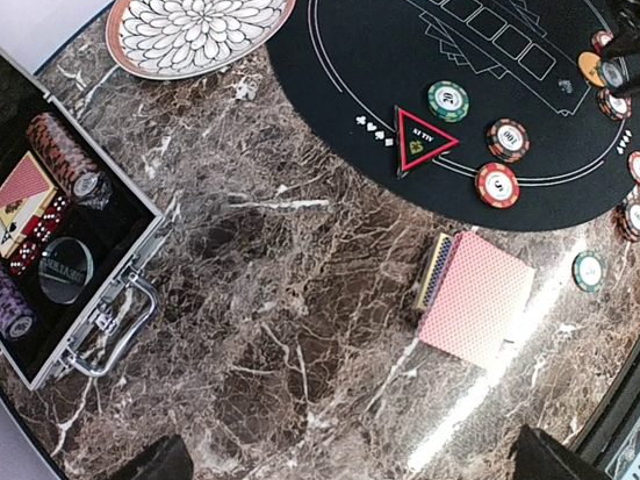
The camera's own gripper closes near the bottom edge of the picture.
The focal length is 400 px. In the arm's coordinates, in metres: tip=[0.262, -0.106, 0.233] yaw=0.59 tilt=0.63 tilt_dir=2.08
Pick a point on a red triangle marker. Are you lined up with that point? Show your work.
Red triangle marker: pixel (424, 142)
Where the gripper would land, going straight down: (333, 375)
Offset right in the picture ~ 0.081 m
Offset up in the picture ~ 0.195 m
Picture right, in the arm's axes = (cos(yaw), sin(yaw)) = (cos(0.59), sin(0.59)) = (0.831, 0.556)
Picture up, in the arm's axes = (-sin(yaw), cos(yaw)) = (-0.556, 0.831)
Move = offset right * picture right + offset up * picture up = 0.081 * (0.831, 0.556) + 0.195 * (-0.556, 0.831) = (-0.041, 0.207) m
Goal = tip + move = (0.262, -0.106) + (-0.041, 0.207) = (0.221, 0.101) m
Length of the move = sqrt((-0.041)**2 + 0.207**2) = 0.211 m
Lined up (within 0.02 m)? 0.211 >= 0.02, so no
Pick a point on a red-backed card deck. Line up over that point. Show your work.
Red-backed card deck: pixel (483, 291)
Where the gripper would land, going straight down: (333, 375)
Offset right in the picture ~ 0.114 m
Offset up in the picture ~ 0.063 m
Picture right, in the arm's axes = (cos(yaw), sin(yaw)) = (cos(0.59), sin(0.59)) = (0.831, 0.556)
Picture up, in the arm's axes = (-sin(yaw), cos(yaw)) = (-0.556, 0.831)
Move = offset right * picture right + offset up * picture up = 0.114 * (0.831, 0.556) + 0.063 * (-0.556, 0.831) = (0.060, 0.116) m
Goal = tip + move = (0.262, -0.106) + (0.060, 0.116) = (0.322, 0.010) m
Length of the move = sqrt(0.060**2 + 0.116**2) = 0.131 m
Lined up already (within 0.02 m)? 0.131 >= 0.02, so no
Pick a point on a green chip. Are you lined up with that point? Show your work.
Green chip: pixel (447, 97)
Where the gripper would land, going straight down: (333, 375)
Offset right in the picture ~ 0.109 m
Offset up in the picture ~ 0.245 m
Picture right, in the arm's axes = (cos(yaw), sin(yaw)) = (cos(0.59), sin(0.59)) = (0.831, 0.556)
Picture up, in the arm's axes = (-sin(yaw), cos(yaw)) = (-0.556, 0.831)
Move = offset right * picture right + offset up * picture up = 0.109 * (0.831, 0.556) + 0.245 * (-0.556, 0.831) = (-0.046, 0.264) m
Goal = tip + move = (0.262, -0.106) + (-0.046, 0.264) = (0.216, 0.158) m
Length of the move = sqrt((-0.046)**2 + 0.264**2) = 0.268 m
Lined up (within 0.02 m)? 0.268 >= 0.02, so no
